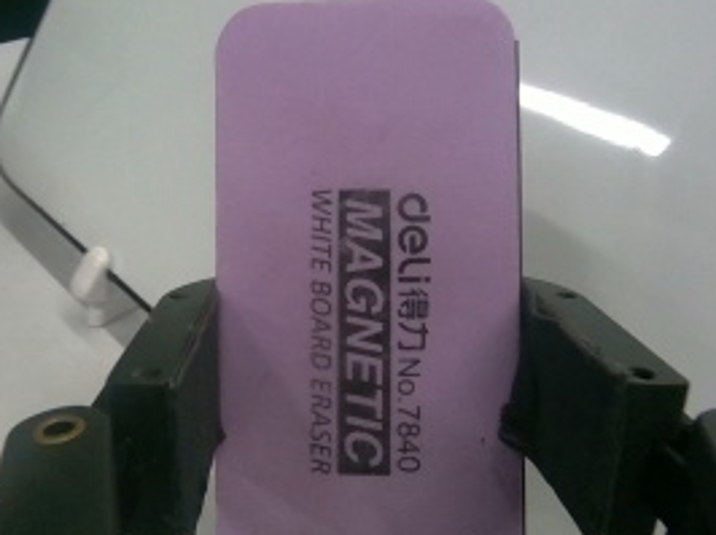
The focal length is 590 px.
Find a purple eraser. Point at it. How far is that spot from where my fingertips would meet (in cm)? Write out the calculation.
Where the fingertips would meet: pixel (360, 323), depth ≈ 11.2 cm
Purple eraser: pixel (367, 200), depth ≈ 9.5 cm
Ahead = object depth - fingertip depth = 9.5 - 11.2 = -1.7 cm
Right of the fingertips ≈ 0.0 cm
Down from the fingertips ≈ -2.1 cm
Total distance = sqrt(ahead^2 + right^2 + down^2) = sqrt((-1.7)^2 + 0.0^2 + (-2.1)^2) = 2.7 cm
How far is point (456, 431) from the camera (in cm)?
9.5
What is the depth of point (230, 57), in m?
0.09
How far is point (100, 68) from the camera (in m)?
0.26
